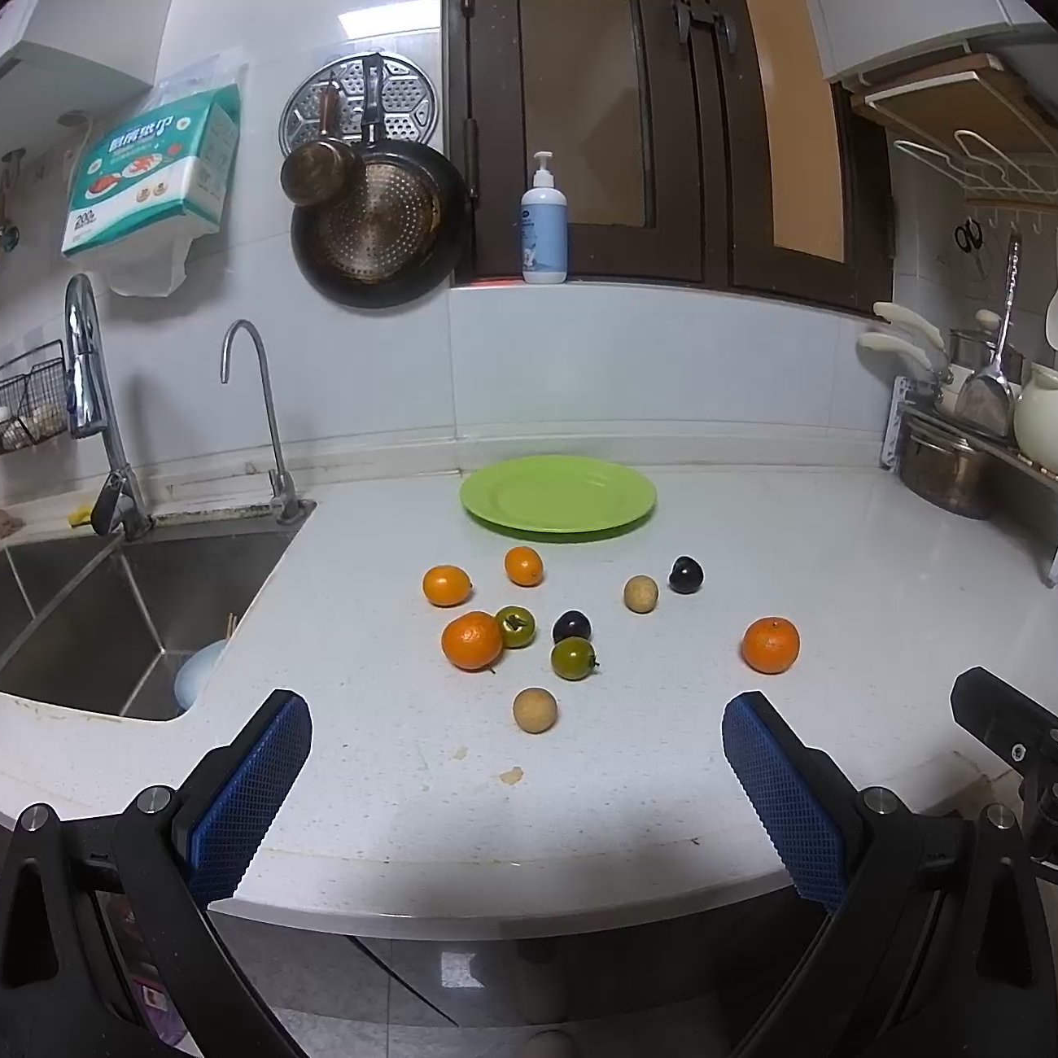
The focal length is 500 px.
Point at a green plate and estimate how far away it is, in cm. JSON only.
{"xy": [533, 494], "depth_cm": 58.2}
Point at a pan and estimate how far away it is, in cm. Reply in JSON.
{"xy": [389, 240], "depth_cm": 49.0}
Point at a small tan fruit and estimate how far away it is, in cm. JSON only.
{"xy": [533, 706], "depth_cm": 27.5}
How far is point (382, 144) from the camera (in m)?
0.44
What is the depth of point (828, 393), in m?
0.65
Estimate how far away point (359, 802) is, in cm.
23.7
